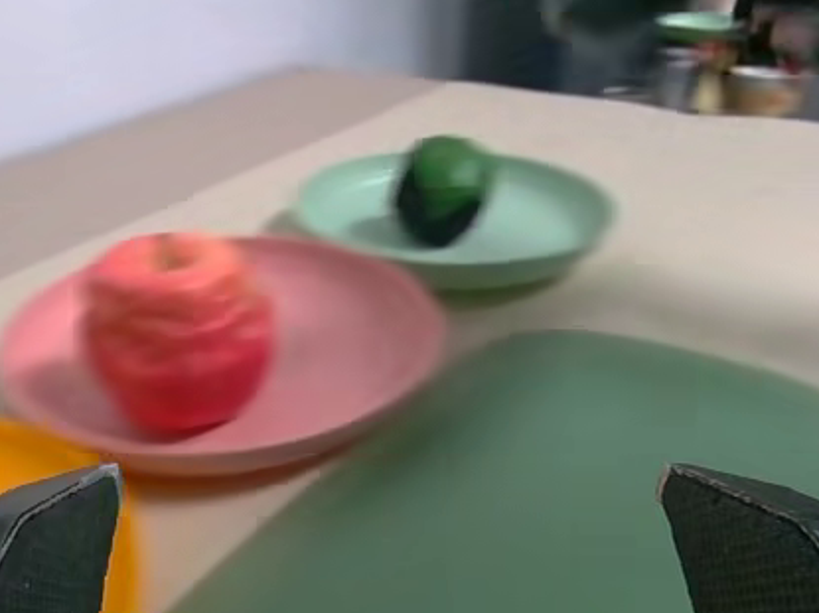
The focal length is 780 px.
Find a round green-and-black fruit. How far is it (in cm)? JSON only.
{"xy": [441, 186], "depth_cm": 43.9}
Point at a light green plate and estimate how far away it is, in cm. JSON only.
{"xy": [549, 225], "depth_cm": 48.4}
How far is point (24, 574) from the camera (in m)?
0.072
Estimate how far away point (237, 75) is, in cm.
83.3
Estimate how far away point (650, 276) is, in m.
0.432
